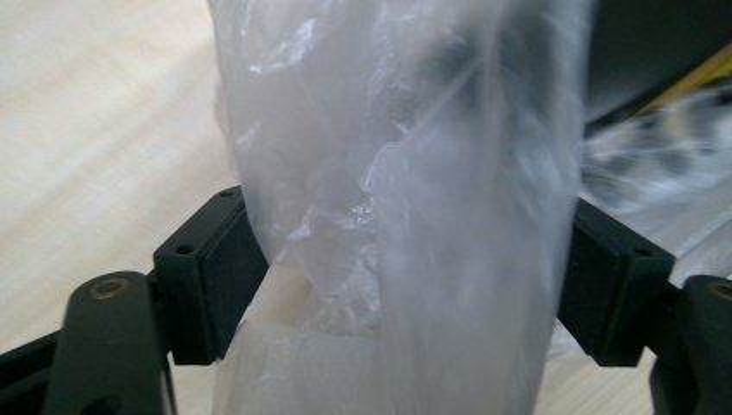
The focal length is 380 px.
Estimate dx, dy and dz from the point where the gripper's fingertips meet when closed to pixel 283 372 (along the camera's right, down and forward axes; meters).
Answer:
(-0.040, 0.059, 0.027)

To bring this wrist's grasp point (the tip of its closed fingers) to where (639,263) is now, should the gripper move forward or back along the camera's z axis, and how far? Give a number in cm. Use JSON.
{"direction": "back", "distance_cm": 4.1}

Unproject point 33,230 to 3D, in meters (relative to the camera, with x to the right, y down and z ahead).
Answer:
(-0.129, 0.009, 0.144)

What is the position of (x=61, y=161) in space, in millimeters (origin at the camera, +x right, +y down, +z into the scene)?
(-120, -18, 146)

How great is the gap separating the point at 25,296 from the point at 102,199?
1.81 inches

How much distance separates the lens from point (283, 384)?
138 millimetres

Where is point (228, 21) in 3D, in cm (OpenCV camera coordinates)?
(-5.3, -7.2, 14.5)

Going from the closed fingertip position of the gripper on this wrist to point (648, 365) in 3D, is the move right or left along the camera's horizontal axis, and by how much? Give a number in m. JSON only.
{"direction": "right", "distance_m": 0.110}

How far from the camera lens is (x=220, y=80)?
0.491 ft

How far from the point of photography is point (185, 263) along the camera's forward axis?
0.070 meters

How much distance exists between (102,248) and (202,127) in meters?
0.061

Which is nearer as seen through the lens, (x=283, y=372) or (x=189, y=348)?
(x=189, y=348)

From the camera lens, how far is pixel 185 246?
0.073 m

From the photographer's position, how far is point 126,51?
0.150 m

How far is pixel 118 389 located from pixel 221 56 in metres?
0.132

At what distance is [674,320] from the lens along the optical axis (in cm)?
6.8

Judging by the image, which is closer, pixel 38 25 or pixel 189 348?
pixel 189 348

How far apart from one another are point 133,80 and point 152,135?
2.4cm

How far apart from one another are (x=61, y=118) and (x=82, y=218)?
41 millimetres

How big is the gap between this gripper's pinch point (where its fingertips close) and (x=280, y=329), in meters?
0.068

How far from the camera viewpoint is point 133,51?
150mm

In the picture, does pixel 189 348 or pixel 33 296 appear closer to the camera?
pixel 189 348

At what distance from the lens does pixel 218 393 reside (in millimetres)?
138

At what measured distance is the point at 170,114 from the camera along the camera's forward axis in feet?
0.491

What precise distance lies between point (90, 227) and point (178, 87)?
0.065 metres
